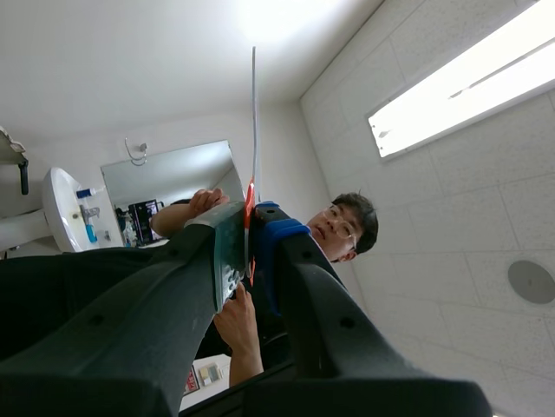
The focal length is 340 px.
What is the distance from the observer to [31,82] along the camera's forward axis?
145.4cm

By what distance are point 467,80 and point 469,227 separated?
1.989 feet

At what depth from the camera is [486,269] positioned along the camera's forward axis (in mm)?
1438

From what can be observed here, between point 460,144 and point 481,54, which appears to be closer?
point 481,54

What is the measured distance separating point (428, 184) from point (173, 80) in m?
1.385

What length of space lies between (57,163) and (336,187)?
1777mm

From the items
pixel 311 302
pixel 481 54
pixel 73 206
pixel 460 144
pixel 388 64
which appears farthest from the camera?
pixel 73 206

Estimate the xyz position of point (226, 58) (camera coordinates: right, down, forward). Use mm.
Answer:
(-282, -742, 1697)

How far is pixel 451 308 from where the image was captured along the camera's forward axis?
66.65 inches

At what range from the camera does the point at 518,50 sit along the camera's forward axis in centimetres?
109.1

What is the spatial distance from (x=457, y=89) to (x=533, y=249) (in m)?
0.671

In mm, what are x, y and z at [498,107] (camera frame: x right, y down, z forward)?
(765, -352, 1190)

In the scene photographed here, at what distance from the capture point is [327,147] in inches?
91.19

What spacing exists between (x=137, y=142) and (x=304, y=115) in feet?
3.811

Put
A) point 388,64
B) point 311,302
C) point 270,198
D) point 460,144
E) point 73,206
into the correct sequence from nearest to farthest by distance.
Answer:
point 311,302 < point 460,144 < point 388,64 < point 73,206 < point 270,198

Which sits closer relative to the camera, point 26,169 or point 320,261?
point 320,261

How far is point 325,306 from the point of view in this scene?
2.77 inches

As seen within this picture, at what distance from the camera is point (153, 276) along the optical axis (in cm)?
7.5

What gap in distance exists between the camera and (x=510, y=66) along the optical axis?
1125 millimetres

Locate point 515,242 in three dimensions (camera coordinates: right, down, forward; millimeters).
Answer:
(893, 140, 1285)

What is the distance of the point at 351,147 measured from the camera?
2061mm

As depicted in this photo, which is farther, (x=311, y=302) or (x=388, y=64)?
(x=388, y=64)

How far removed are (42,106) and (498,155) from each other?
205.0 cm
